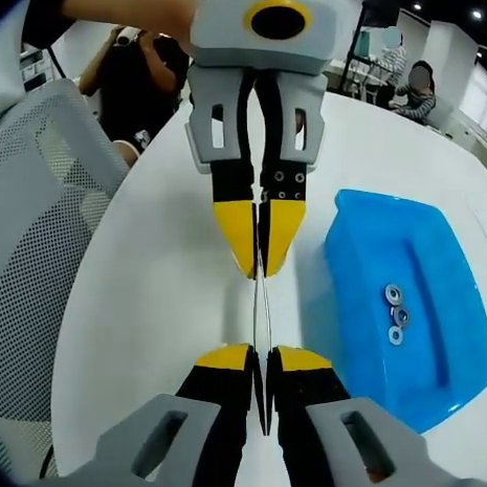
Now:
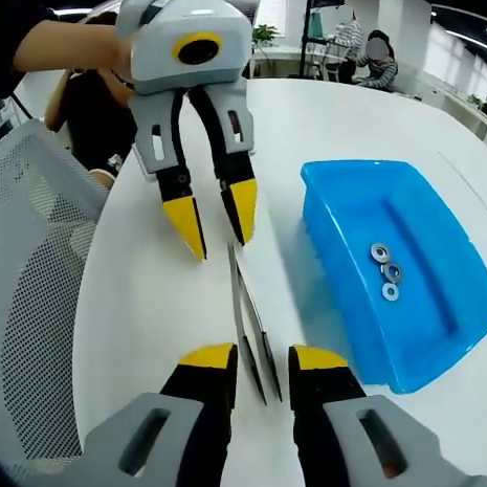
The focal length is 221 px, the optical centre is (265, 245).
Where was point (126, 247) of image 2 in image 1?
[137, 232]
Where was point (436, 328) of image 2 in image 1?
[429, 378]
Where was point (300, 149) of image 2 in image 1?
[332, 171]
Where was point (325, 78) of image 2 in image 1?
[363, 97]
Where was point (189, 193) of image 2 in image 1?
moved
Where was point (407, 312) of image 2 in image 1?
[407, 358]
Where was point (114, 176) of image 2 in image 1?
[139, 152]
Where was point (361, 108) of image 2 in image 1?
[398, 139]
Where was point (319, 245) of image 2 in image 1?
[338, 276]
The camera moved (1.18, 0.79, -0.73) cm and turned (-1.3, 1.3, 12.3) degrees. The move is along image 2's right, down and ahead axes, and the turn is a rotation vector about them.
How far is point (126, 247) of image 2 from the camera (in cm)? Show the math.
Same point in image 1: (137, 232)
Lens distortion: too large to triangulate
Depth by eye ≈ 17.4 cm
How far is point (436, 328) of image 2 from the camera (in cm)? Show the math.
Same point in image 1: (429, 378)
Lens distortion: too large to triangulate
Depth by eye ≈ 13.0 cm
